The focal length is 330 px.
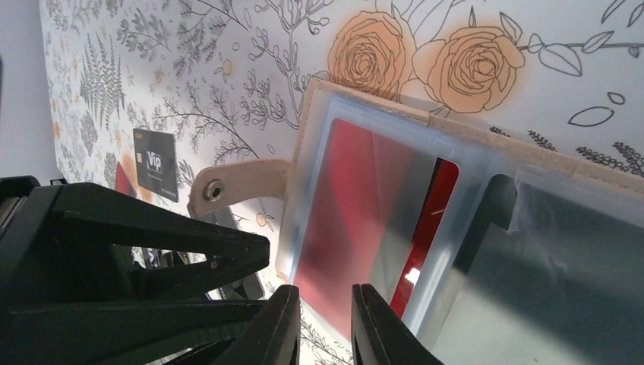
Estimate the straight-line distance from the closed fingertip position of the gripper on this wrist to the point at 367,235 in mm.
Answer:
36

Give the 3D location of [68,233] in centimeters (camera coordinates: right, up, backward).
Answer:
(-9.2, -1.7, -11.6)

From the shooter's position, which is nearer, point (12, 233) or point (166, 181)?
point (12, 233)

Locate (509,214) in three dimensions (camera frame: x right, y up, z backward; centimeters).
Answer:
(5.2, -0.8, -9.0)

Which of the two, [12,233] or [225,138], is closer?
[12,233]

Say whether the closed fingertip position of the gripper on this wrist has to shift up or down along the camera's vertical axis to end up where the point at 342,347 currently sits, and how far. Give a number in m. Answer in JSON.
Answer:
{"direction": "down", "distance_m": 0.044}

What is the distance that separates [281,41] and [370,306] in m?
0.129

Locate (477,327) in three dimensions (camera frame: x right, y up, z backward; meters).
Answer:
(0.049, -0.045, -0.102)

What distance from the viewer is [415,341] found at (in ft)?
0.198

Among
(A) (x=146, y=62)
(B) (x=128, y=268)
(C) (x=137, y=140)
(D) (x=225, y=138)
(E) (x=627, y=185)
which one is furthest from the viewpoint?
(C) (x=137, y=140)

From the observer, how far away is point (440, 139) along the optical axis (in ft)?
0.333

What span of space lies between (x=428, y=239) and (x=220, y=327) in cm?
7.4

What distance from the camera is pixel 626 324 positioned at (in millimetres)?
77

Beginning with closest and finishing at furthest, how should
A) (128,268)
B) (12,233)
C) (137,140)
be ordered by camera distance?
(12,233) < (128,268) < (137,140)

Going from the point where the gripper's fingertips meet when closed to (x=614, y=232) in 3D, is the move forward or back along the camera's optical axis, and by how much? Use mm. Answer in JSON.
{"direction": "back", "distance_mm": 18}

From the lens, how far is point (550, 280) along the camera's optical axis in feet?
0.283

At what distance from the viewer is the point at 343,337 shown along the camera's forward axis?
5.49 inches

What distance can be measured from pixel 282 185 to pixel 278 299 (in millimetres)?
87

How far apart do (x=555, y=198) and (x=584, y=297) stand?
2.6cm

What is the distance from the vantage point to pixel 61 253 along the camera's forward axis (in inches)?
4.60

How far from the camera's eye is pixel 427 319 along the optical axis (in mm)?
114

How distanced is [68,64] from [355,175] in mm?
481

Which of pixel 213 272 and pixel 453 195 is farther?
pixel 213 272

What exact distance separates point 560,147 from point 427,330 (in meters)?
0.072

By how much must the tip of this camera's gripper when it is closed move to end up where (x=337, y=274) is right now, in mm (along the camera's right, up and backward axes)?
(4, -4, -42)

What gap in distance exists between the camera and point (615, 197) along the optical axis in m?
0.077

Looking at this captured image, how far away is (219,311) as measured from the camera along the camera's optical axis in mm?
105
